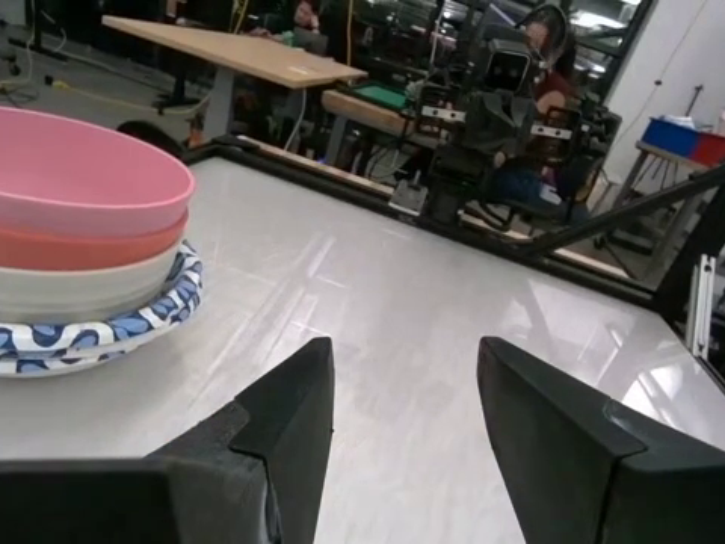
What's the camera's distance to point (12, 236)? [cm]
22.2 centimetres
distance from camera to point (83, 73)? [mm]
4462 millimetres
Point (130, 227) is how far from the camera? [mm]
252 millimetres
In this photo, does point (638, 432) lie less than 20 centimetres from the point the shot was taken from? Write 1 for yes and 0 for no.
1
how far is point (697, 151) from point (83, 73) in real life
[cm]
516.6 centimetres
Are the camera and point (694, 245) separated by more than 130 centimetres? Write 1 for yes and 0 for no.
0
